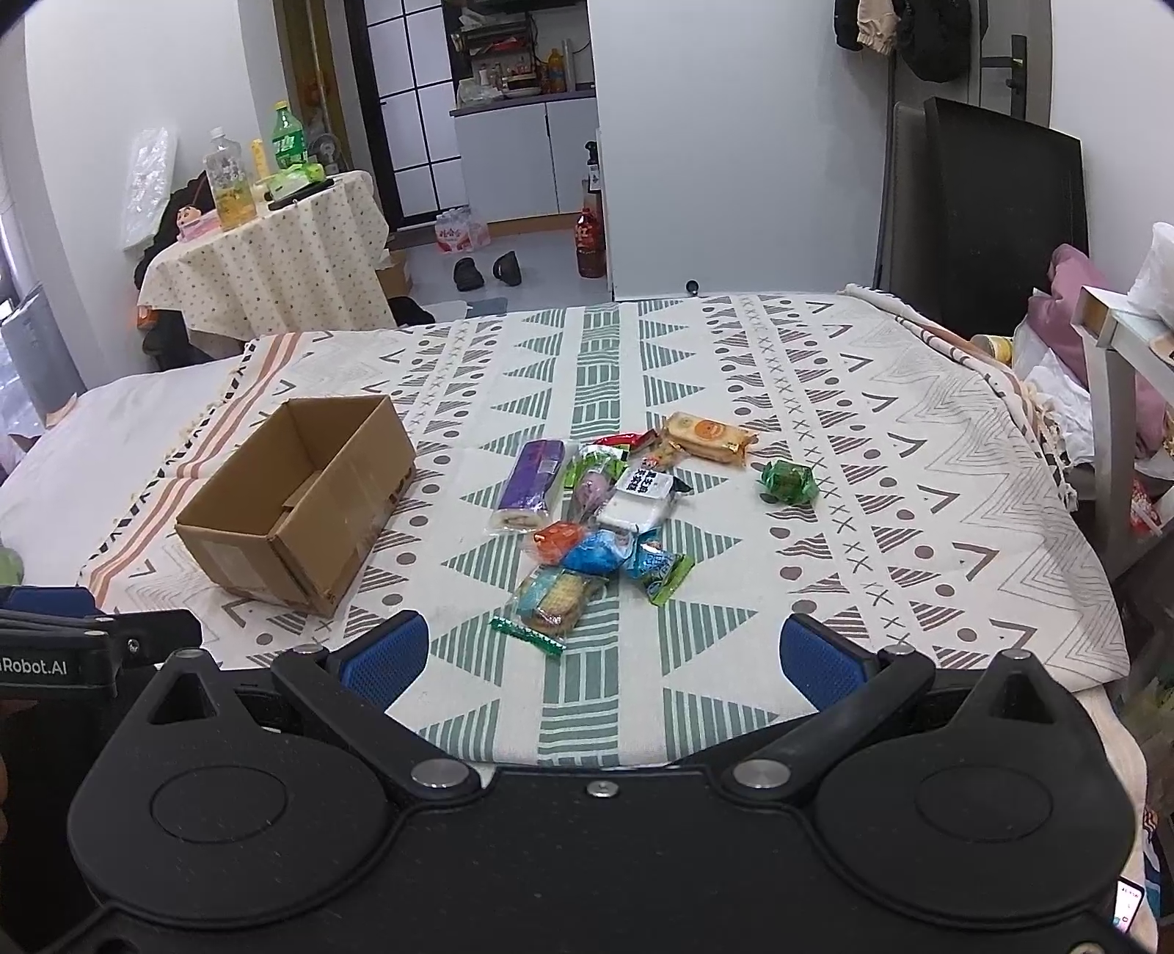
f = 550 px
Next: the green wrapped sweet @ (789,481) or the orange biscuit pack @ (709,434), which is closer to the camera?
green wrapped sweet
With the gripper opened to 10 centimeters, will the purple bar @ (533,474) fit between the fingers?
yes
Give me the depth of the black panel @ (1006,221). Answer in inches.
24.4
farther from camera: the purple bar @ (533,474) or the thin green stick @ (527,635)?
purple bar
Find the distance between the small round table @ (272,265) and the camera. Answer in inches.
35.1
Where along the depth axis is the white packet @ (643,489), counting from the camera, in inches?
18.3
